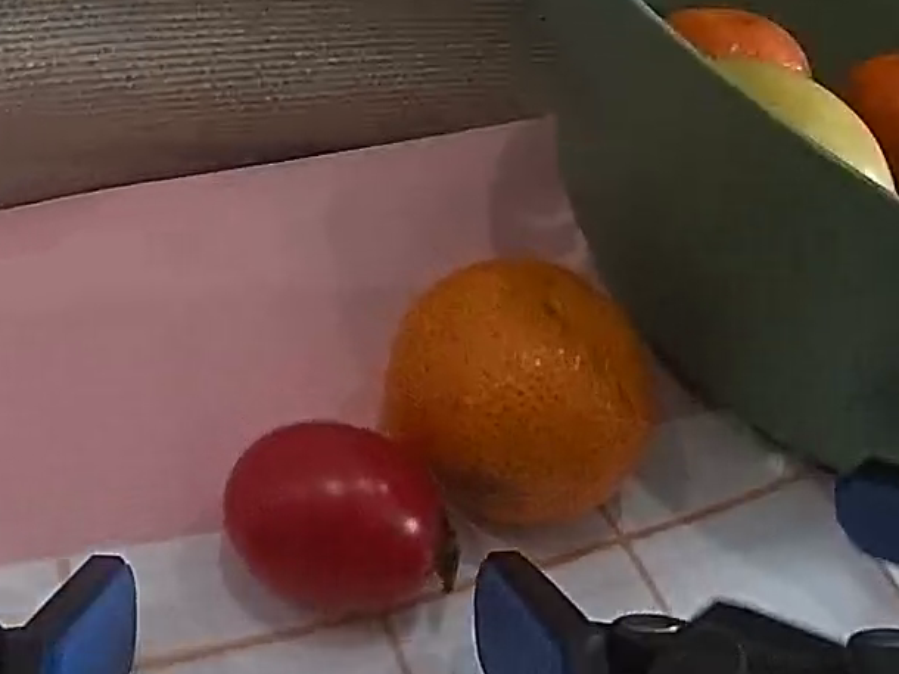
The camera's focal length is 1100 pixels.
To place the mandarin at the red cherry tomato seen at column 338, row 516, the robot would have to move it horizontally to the left in the image.
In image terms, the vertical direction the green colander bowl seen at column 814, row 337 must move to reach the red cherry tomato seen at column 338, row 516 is down.
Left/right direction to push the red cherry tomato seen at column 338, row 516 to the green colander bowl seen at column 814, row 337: right.
